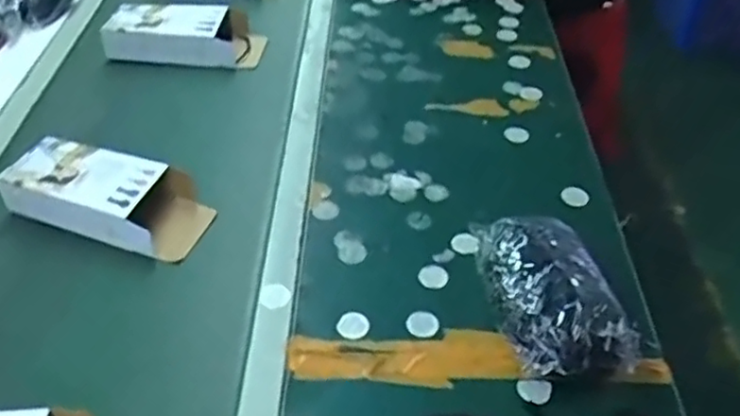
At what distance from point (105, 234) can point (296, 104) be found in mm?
349

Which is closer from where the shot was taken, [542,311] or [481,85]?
[542,311]

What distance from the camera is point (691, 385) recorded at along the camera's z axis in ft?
4.988

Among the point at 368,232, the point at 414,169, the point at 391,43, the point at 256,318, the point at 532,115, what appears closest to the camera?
the point at 256,318

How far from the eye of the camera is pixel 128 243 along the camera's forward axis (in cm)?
79.6

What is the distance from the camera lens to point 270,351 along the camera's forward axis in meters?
0.702

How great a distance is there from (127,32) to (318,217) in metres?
0.509

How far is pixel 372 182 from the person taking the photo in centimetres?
89.7

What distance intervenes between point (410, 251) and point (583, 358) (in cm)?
25.0

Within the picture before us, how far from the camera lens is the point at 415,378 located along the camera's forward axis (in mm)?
687

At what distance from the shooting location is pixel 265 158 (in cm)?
97.9

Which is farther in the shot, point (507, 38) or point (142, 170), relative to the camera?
point (507, 38)

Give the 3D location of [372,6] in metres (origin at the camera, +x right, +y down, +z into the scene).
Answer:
(0.005, -0.365, 1.206)

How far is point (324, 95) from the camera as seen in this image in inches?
40.90

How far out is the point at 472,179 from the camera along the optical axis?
0.922 m

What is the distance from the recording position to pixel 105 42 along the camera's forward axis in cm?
110.6

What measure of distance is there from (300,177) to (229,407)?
333 mm

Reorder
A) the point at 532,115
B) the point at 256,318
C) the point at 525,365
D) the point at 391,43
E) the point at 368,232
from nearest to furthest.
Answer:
the point at 525,365 → the point at 256,318 → the point at 368,232 → the point at 532,115 → the point at 391,43

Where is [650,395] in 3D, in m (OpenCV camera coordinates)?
(0.291, 0.195, 0.691)

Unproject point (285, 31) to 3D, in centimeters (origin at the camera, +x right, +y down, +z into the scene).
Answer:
(-14.7, -30.8, 116.4)

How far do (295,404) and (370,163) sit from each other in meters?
0.365

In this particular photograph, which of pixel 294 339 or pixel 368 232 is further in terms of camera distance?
pixel 368 232

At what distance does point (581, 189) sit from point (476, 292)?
0.826 feet
